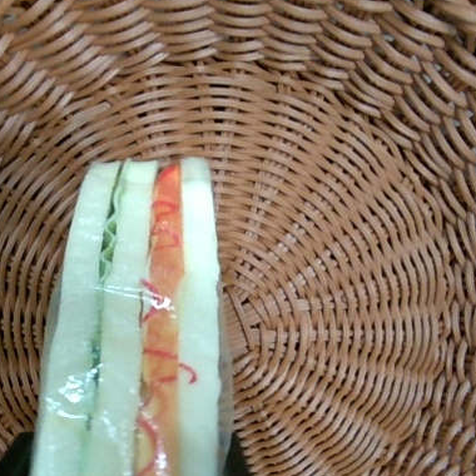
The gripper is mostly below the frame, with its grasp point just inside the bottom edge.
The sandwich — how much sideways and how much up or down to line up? 0.1 in to the right, 1.3 in up
